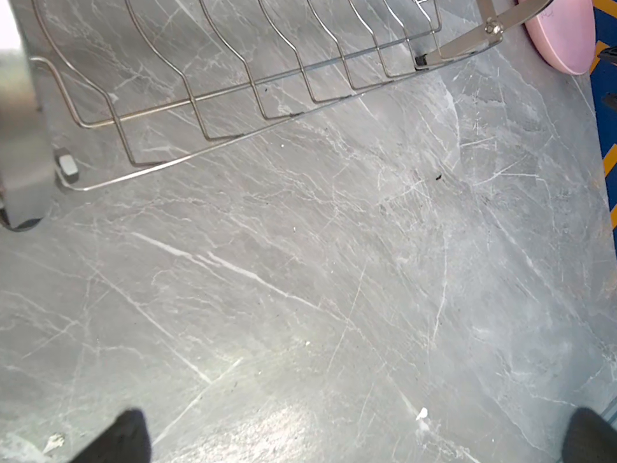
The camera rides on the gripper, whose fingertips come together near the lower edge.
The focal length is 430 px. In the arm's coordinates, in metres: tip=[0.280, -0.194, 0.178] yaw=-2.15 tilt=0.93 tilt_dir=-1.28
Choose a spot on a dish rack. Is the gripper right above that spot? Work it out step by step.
Dish rack: pixel (267, 31)
Spot straight below the gripper: (139, 351)
Error right in the image ≈ 0.061 m
Error up in the image ≈ 0.186 m
Image right, in the arm's axes = (cos(yaw), sin(yaw)) = (cos(-2.15), sin(-2.15)) = (-0.547, -0.837)
Image up, in the arm's axes = (-sin(yaw), cos(yaw)) = (0.837, -0.547)
Move = error right * image right + error up * image up = 0.061 * (-0.547, -0.837) + 0.186 * (0.837, -0.547) = (0.122, -0.153) m
New position = tip + move = (0.280, -0.194) + (0.122, -0.153) = (0.402, -0.347) m
Distance to move = sqrt(0.122^2 + (-0.153)^2) = 0.196 m
Lined up (within 0.02 m)? 0.196 >= 0.02, so no
